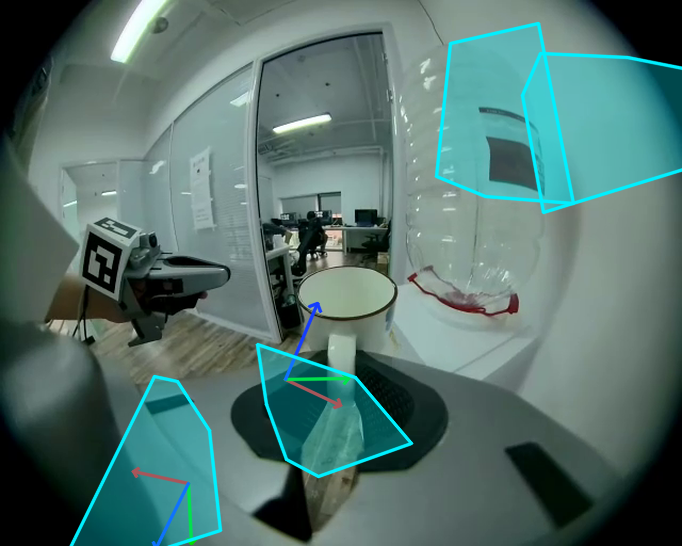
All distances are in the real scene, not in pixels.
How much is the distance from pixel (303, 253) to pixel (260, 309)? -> 106 cm
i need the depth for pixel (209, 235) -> 113 cm
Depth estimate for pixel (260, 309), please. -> 126 cm
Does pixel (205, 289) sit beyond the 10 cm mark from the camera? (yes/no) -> yes
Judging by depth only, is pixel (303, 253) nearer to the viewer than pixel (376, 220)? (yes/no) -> yes
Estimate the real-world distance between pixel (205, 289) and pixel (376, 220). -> 426 cm
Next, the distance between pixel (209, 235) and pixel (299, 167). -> 409 cm
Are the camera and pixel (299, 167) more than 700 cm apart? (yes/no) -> no
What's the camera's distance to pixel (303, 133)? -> 309 cm
